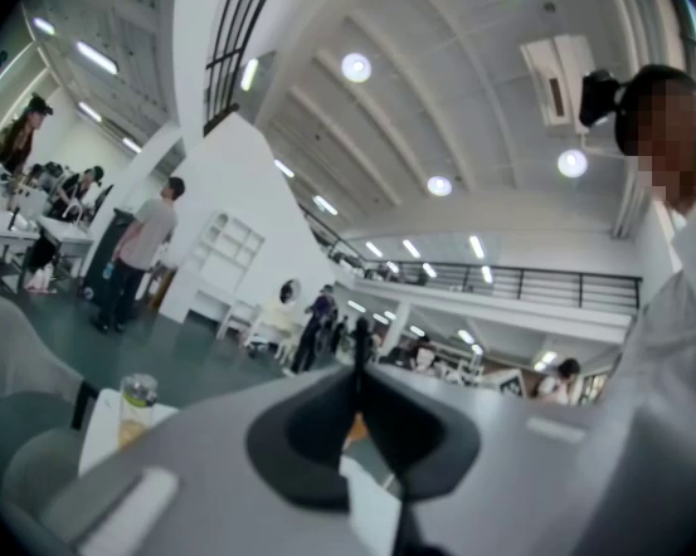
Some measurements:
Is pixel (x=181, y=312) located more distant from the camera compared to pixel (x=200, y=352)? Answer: yes
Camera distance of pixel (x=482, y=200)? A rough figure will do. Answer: 15 ft
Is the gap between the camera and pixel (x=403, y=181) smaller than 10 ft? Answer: no
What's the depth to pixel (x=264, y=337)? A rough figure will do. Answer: 11 ft
